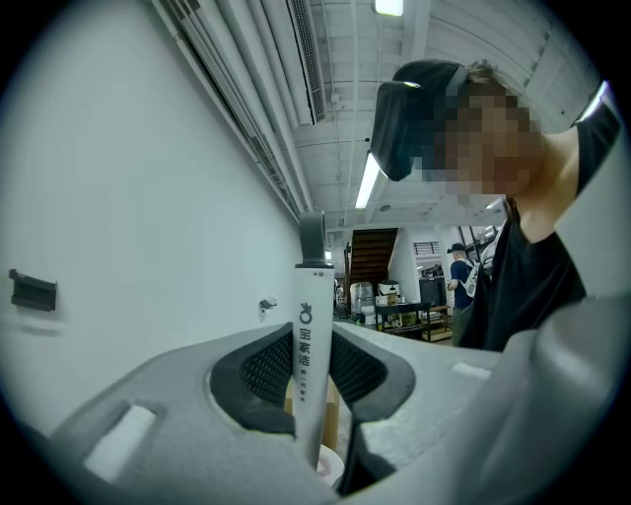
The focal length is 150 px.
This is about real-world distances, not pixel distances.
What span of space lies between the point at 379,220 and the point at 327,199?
1.606 metres

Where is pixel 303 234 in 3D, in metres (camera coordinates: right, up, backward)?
(-0.006, 0.010, -0.102)

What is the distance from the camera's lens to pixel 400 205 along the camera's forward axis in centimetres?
308.7

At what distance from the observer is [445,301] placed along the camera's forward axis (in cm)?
264.2

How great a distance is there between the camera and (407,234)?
3545mm

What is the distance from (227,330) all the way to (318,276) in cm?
128.7

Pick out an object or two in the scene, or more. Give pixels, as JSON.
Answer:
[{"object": "toilet brush", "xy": [313, 336]}]

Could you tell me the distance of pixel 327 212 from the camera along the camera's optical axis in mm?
3392

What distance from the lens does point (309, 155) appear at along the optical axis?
72.92 inches

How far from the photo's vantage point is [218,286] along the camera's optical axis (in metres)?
0.992

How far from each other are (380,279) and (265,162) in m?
4.518

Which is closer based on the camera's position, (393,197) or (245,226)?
(245,226)

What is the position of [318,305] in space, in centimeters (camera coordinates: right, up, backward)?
(0.5, -3.7, -9.5)

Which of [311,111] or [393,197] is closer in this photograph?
[311,111]

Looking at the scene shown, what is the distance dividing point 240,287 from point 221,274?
265 mm

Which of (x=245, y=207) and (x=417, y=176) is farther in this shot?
(x=417, y=176)

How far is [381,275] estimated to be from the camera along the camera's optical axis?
15.129ft

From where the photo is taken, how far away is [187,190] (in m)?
0.742
